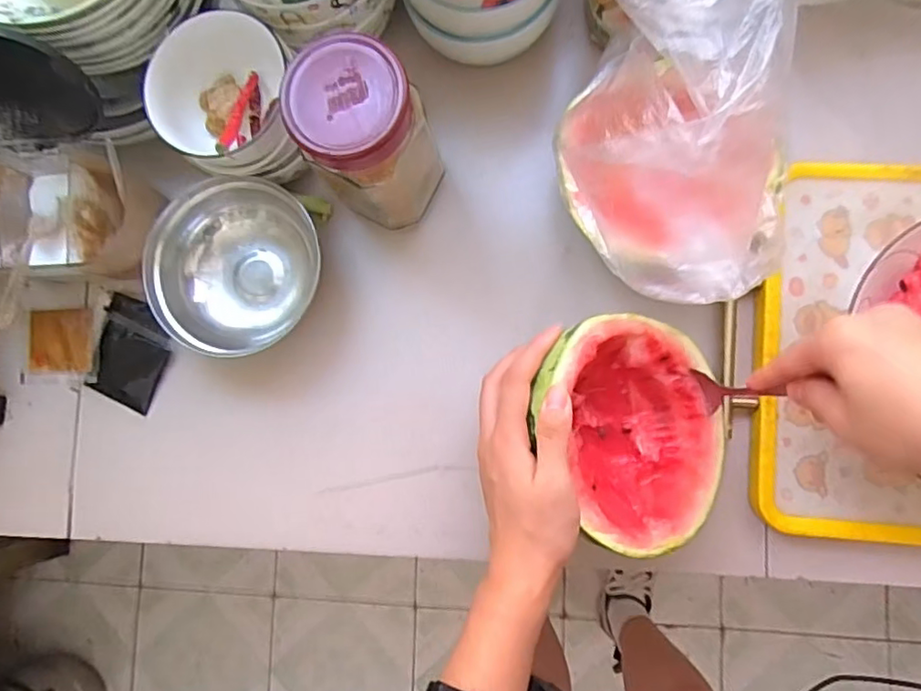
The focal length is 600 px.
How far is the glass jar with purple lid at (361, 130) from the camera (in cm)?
44.5
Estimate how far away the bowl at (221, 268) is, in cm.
50.4
